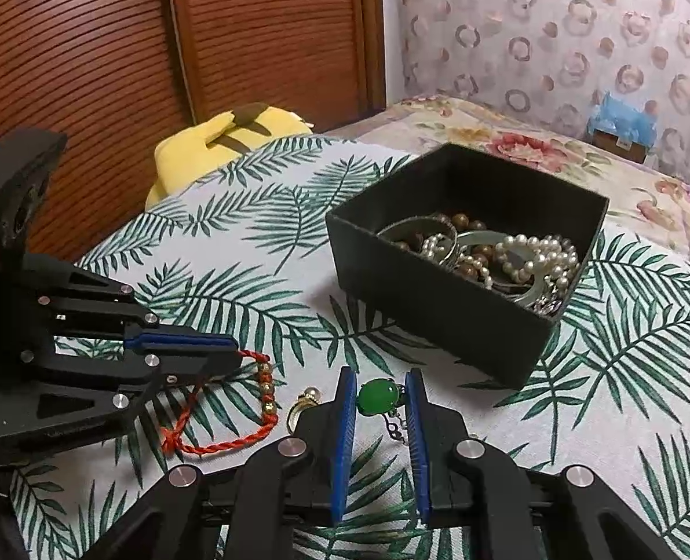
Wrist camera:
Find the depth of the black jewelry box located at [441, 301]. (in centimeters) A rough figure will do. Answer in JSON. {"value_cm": 16}
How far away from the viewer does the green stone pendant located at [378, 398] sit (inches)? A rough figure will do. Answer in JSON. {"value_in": 4}
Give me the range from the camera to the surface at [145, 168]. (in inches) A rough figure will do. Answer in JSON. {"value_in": 31}
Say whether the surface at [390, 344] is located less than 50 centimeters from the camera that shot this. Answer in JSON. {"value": true}
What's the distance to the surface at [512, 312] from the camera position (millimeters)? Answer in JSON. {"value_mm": 131}
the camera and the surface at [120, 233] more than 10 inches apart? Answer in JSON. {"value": true}
